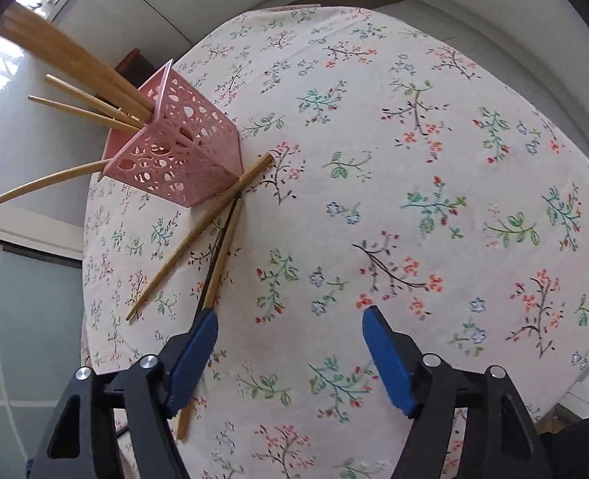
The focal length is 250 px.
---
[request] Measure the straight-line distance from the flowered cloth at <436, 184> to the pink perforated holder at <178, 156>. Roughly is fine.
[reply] ~7 inches
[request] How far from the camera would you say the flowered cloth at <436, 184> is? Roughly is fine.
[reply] That's 6 inches.
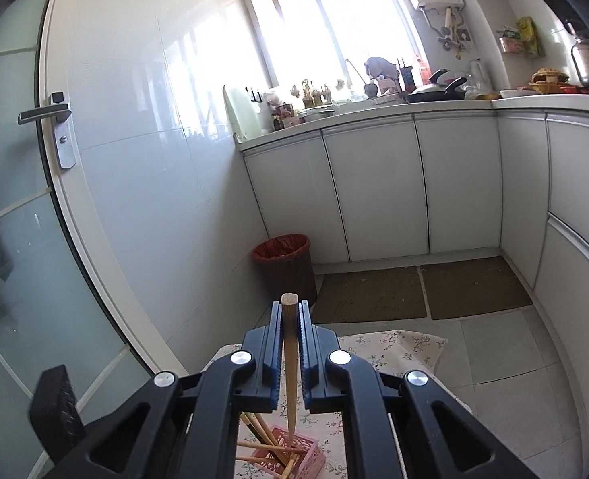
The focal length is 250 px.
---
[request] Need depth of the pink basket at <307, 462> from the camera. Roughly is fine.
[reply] 9 inches or so.
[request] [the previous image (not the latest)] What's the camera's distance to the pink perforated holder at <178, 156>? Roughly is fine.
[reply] 6 inches from the camera.
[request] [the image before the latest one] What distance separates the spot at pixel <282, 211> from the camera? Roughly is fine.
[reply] The spot at pixel <282, 211> sits about 7 inches away.
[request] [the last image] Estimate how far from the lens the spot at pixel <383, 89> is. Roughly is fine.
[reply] The spot at pixel <383, 89> sits about 49 inches away.
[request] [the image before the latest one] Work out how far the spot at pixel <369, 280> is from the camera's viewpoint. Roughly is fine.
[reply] Estimated at 6 inches.
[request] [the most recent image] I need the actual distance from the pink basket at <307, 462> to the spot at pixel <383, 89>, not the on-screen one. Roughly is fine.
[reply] Close to 66 inches.
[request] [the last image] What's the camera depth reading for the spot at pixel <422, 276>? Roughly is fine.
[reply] Somewhere near 42 inches.
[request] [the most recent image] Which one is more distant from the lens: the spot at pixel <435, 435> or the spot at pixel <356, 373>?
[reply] Farther: the spot at pixel <356, 373>
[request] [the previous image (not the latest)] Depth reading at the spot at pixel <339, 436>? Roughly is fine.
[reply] The depth is 5 inches.
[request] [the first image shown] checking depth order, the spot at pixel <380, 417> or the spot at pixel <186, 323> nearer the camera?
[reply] The spot at pixel <380, 417>, by the look of it.
